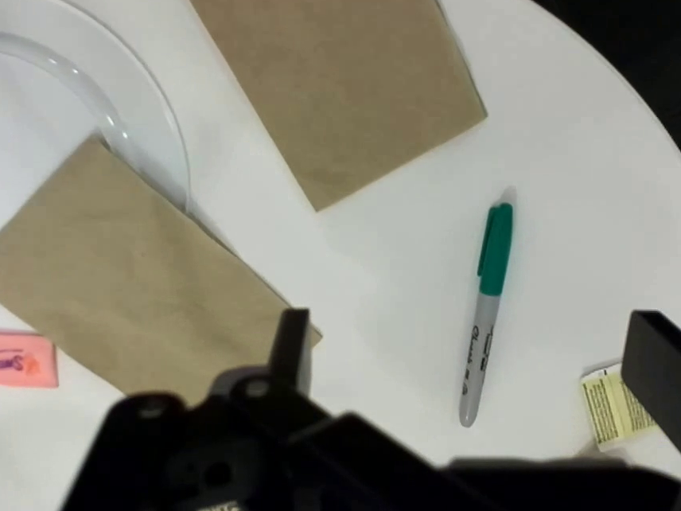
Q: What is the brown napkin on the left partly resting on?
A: It is partly resting on a white plate.
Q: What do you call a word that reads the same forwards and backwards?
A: A palindrome
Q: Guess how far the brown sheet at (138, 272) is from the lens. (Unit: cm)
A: Depth: 31.3 cm.
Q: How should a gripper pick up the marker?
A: Grip it gently across the middle of its barrel.
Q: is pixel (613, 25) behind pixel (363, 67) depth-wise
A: Yes
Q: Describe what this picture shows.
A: A robot gripper is above a white table with two brown napkins, a plate, a green-capped marker, a pink item and a small yellowish packet.
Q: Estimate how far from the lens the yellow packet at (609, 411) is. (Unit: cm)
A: Close to 34.7 cm.
